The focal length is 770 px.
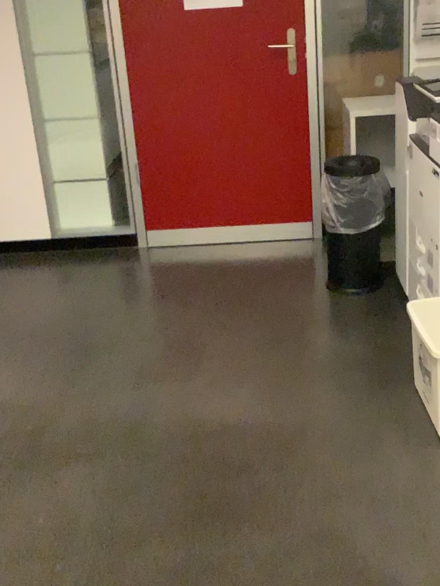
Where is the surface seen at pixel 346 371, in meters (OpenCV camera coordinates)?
(0.47, 0.29, 2.86)

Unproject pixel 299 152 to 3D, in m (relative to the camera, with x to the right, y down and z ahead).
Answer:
(0.43, -0.75, 4.05)

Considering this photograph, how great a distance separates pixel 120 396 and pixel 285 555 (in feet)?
3.33

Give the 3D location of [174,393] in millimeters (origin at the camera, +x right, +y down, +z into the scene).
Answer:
(-163, 359, 2826)

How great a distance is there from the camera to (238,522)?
7.07 feet

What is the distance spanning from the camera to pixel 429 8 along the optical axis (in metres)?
3.63

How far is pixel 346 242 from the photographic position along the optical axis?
138 inches

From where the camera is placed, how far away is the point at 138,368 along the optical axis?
303cm

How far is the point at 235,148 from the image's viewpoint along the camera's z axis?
409 cm

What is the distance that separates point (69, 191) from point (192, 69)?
1.01 metres

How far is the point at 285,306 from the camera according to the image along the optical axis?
135 inches

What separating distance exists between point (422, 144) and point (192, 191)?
5.92 feet

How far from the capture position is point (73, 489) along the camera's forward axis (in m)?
2.35

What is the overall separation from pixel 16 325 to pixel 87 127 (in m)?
1.29

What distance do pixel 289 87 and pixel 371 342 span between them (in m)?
1.56

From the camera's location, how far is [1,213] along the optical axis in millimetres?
4330

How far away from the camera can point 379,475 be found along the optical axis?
2.28 m

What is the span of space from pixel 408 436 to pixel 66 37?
9.15ft
